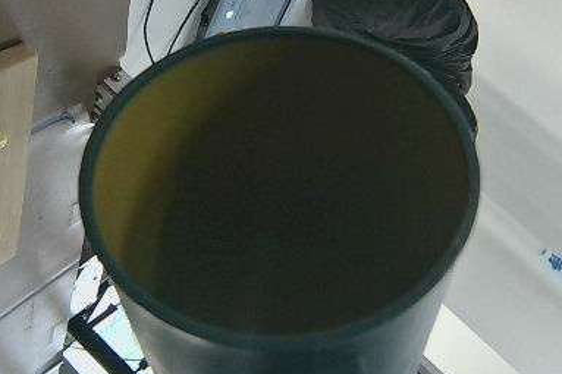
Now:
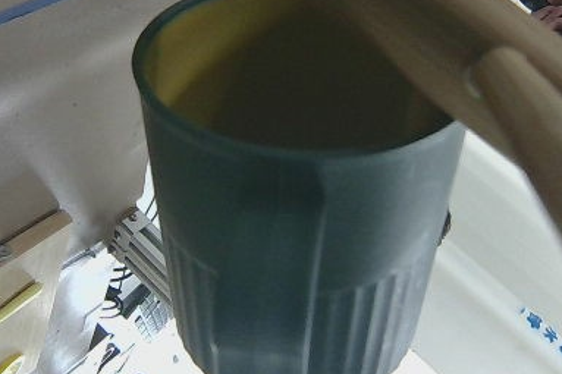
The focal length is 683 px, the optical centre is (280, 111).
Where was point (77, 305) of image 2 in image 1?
[60, 189]
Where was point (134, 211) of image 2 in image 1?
[117, 71]
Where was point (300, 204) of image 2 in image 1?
moved
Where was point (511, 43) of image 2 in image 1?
out of view
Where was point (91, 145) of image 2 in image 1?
out of view
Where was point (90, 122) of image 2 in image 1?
out of view
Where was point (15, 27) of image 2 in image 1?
out of view
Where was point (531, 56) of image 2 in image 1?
out of view
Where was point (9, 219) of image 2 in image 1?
out of view
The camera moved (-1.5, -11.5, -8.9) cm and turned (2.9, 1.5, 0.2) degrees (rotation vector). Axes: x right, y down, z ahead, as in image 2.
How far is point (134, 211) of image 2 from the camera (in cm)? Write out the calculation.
In image 1: (117, 71)
Lens distortion: small
With the camera's turn undone = (117, 71) rotated by (-2.9, -1.5, -0.2) degrees = (98, 106)
Shift in y = 106 - 211 = -105 px
Pixels from centre = 106 - 111 = -5 px
Depth = (focal length * move down - pixels from centre * move ahead) / shift = (683 * (-11.5) - (-5) * (-8.9)) / (-105) = (-7854.5 - 44.5) / (-105) = -7899 / (-105) = 75.2 cm
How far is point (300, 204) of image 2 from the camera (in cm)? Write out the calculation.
In image 1: it moved, so can't triangulate
Depth ~ 13.5 cm
